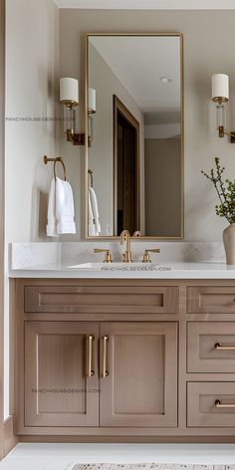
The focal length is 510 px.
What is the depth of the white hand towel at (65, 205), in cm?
272.5
